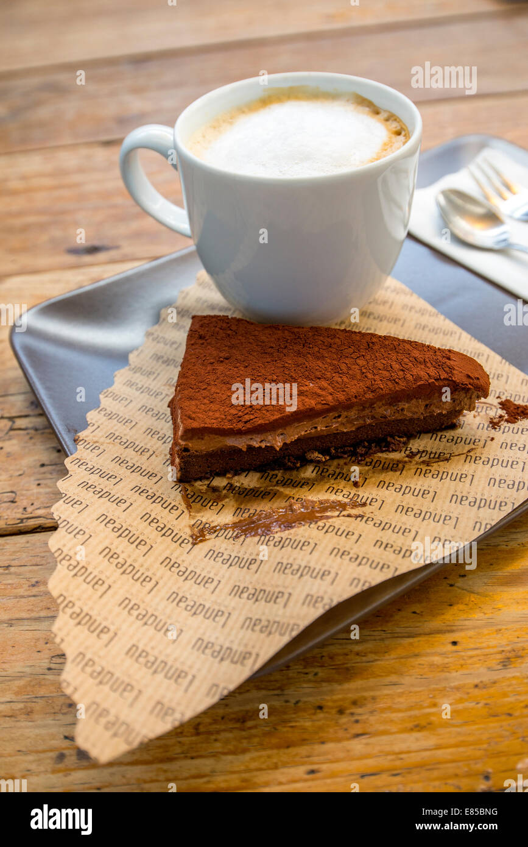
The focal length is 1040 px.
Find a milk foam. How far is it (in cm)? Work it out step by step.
Position in the image: (298, 136)
Endpoints: (188, 145), (404, 130)
Apparent size = sqrt((404 - 188)^2 + (145 - 130)^2) = 217 px
Physical size: about 8.1 cm
Depth = focal length * physical size / apparent size = 1040 * 8.1 / 217 = 38.8 cm
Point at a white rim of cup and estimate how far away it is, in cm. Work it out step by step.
Position in the image: (317, 177)
Endpoints: (175, 133), (421, 126)
Apparent size = sqrt((421 - 175)^2 + (133 - 126)^2) = 246 px
Physical size: about 8.6 cm
Depth = focal length * physical size / apparent size = 1040 * 8.6 / 246 = 36.4 cm
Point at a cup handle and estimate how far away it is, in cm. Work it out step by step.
Position in the image: (140, 180)
Endpoints: (138, 127), (169, 228)
Apparent size = sqrt((169 - 138)^2 + (228 - 127)^2) = 106 px
Physical size: about 4.3 cm
Depth = focal length * physical size / apparent size = 1040 * 4.3 / 106 = 42.2 cm
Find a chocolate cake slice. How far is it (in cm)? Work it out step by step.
Position in the image: (306, 391)
Endpoints: (169, 404), (486, 376)
Apparent size = sqrt((486 - 169)^2 + (404 - 376)^2) = 318 px
Physical size: about 11.2 cm
Depth = focal length * physical size / apparent size = 1040 * 11.2 / 318 = 36.6 cm
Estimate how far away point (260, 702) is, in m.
0.316
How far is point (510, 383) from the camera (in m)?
0.386
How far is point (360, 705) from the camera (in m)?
0.312
